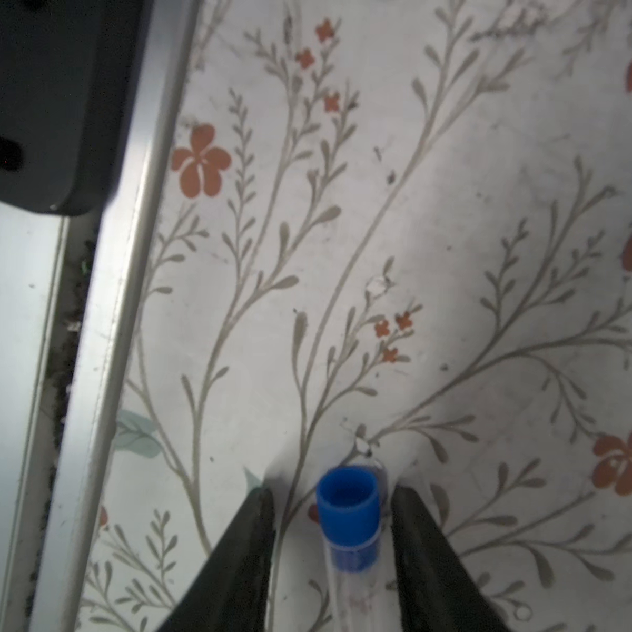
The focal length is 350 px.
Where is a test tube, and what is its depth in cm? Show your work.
Pixel: (348, 494)
Edges: (325, 550), (379, 548)
Apparent span = sqrt((379 - 325)**2 + (550 - 548)**2) = 54 px
True span ~ 1.3 cm
Distance = focal length * true span / apparent span = 350 * 1.3 / 54 = 8.4 cm
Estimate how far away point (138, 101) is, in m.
0.081
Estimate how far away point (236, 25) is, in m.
0.080
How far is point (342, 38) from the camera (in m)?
0.079
